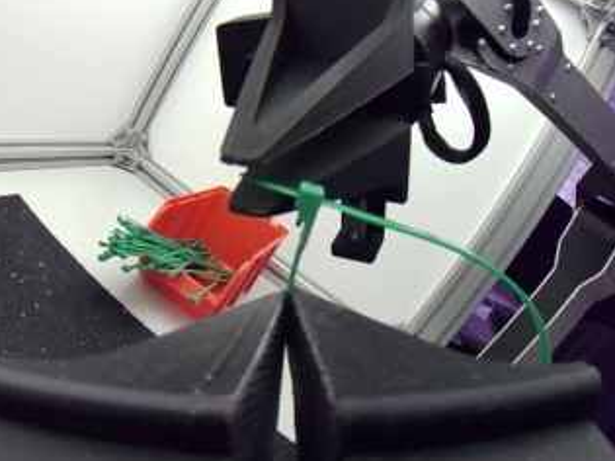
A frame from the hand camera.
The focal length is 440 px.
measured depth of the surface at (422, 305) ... 811 millimetres
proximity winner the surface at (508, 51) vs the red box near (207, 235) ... the surface at (508, 51)
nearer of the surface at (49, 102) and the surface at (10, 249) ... the surface at (10, 249)
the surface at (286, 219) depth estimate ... 847 millimetres
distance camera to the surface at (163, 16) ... 764 millimetres
